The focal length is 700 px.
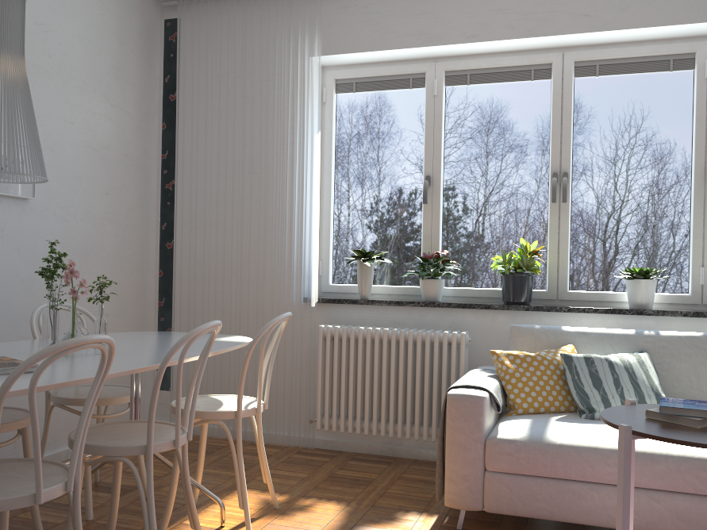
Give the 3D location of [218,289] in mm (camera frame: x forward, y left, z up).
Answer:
(4516, 871, -161)

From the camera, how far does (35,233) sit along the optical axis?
370 centimetres

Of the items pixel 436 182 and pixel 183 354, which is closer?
pixel 183 354

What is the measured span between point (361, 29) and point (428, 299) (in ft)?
5.57

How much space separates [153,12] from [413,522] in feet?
11.9

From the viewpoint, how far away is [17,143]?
2151mm

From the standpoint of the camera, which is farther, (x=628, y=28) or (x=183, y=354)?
(x=628, y=28)

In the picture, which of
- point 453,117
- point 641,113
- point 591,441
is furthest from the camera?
point 453,117

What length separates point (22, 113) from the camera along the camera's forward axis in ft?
7.18

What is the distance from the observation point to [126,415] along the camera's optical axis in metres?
4.47

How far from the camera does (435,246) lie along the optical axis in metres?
4.39

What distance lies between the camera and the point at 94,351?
100 inches

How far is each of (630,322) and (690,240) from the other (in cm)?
60

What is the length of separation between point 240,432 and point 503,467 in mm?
1091

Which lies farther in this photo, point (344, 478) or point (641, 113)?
point (641, 113)

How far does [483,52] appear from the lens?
4299 mm

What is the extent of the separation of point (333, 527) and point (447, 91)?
271cm

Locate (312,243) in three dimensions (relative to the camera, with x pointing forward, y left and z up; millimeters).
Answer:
(4323, 254, 129)

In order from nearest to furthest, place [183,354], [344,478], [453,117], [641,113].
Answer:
[183,354], [344,478], [641,113], [453,117]

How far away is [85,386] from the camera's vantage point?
3.38 m

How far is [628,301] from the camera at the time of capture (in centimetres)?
404

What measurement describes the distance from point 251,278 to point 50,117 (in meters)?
1.48

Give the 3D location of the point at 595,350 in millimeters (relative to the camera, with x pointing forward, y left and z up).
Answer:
(3524, -1203, -425)
